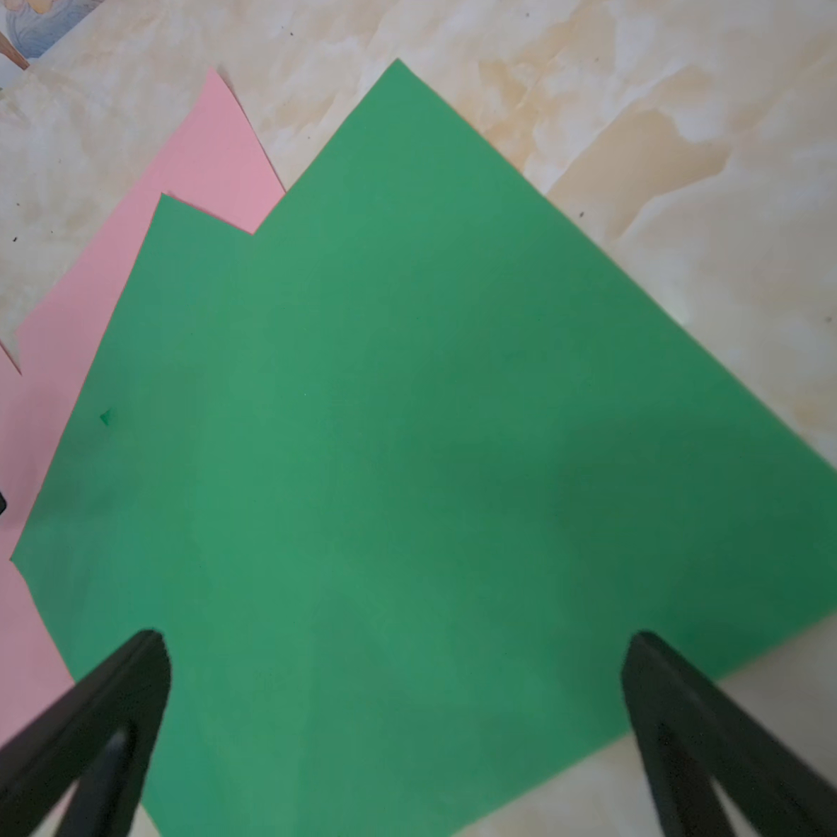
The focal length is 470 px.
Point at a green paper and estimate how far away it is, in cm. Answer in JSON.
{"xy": [422, 470], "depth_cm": 13.7}
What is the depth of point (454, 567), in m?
0.128
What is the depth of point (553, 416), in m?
0.122
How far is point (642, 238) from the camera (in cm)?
11.9
